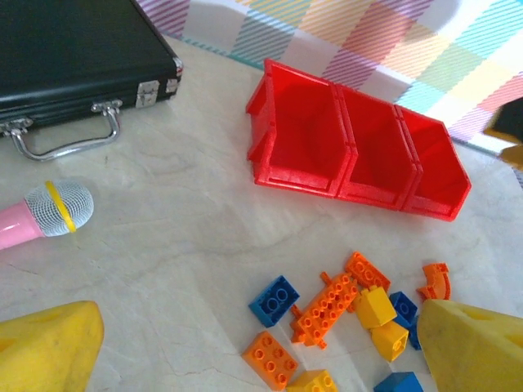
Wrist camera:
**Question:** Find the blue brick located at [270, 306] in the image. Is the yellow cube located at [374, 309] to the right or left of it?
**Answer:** right

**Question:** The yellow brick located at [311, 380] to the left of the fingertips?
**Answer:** No

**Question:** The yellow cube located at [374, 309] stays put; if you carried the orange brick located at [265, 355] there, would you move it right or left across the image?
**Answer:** right

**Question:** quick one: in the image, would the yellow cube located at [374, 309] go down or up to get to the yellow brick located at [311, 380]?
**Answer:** down

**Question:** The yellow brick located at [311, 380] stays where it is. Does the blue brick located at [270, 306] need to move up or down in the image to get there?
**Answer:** down

